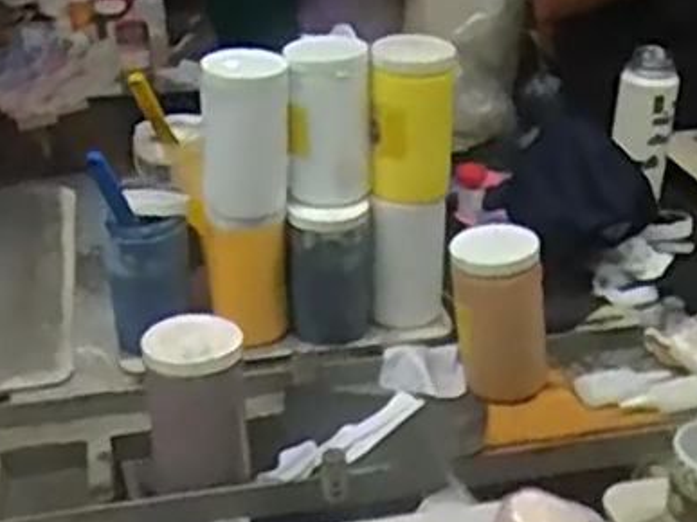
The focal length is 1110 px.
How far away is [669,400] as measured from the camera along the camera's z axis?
1.207m

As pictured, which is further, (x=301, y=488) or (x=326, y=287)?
(x=326, y=287)

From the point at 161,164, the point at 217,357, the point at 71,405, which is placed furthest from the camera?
the point at 161,164

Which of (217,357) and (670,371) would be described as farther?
(670,371)

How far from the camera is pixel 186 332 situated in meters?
1.049

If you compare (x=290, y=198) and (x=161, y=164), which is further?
(x=161, y=164)

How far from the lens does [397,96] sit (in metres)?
1.204

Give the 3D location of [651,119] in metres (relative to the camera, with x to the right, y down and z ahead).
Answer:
(0.417, -0.195, 1.522)

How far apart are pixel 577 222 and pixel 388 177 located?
21.8 centimetres

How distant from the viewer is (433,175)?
125.7cm

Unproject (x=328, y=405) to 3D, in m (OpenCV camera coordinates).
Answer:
(-0.022, 0.160, 1.223)

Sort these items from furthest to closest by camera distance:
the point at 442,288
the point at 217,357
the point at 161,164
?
the point at 161,164 → the point at 442,288 → the point at 217,357

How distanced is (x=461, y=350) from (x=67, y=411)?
43.5cm

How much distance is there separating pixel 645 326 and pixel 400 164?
0.363 meters

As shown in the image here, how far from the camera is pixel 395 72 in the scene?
1.189 m

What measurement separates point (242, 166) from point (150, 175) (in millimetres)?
449

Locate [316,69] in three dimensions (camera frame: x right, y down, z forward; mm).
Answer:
(-35, -210, 1210)

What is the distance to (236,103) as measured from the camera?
116.0 centimetres

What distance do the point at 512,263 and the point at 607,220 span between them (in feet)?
0.642

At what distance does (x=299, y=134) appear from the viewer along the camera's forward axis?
4.071 ft

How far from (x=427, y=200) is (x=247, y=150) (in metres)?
0.219

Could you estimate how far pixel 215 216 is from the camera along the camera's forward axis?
120.9 centimetres

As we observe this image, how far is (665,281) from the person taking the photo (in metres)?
1.435
